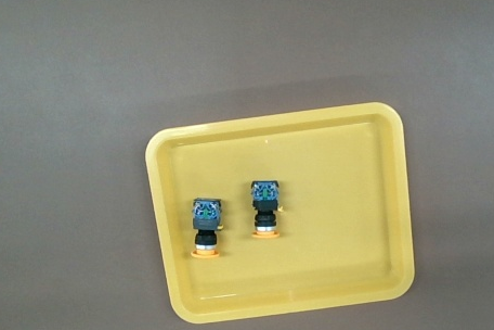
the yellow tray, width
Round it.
13 inches
